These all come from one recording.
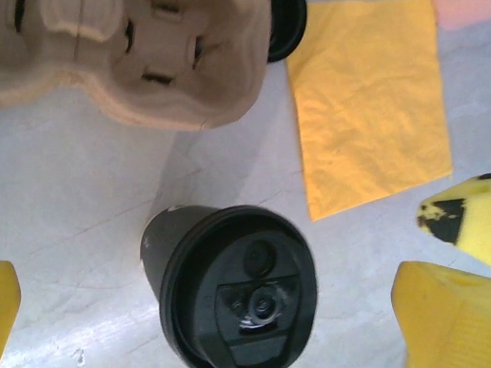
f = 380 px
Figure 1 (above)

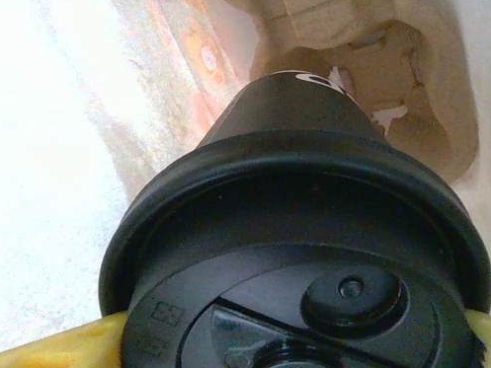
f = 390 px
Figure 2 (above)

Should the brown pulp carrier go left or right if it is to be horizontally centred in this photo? left
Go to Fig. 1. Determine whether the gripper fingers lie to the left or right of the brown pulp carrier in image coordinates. right
